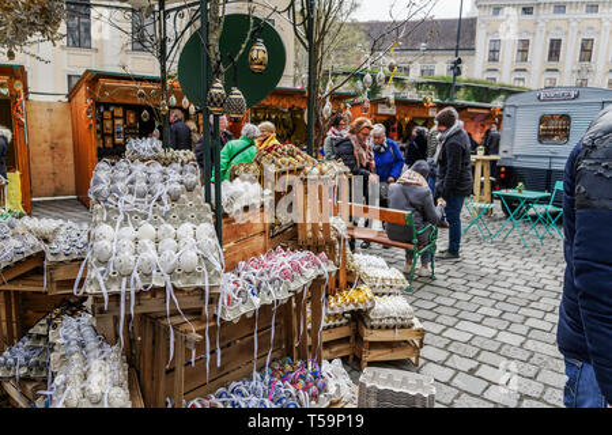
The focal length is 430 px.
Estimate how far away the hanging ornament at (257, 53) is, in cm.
271.9
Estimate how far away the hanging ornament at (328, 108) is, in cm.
464.5
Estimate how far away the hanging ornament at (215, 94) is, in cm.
235.6
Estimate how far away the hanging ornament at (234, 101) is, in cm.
267.2
